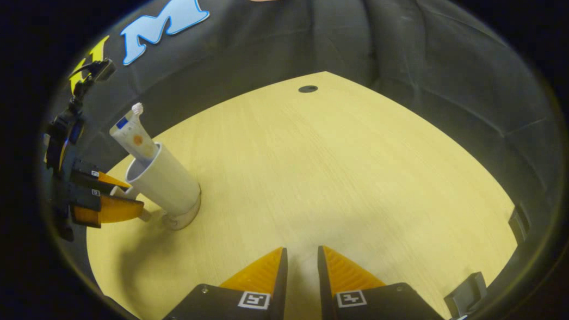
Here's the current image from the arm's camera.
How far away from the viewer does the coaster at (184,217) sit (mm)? 219
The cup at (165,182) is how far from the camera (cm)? 19.1
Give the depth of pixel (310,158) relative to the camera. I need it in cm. 24.9
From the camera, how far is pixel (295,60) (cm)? 54.6
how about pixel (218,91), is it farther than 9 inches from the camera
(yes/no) yes
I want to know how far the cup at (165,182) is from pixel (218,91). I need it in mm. 483
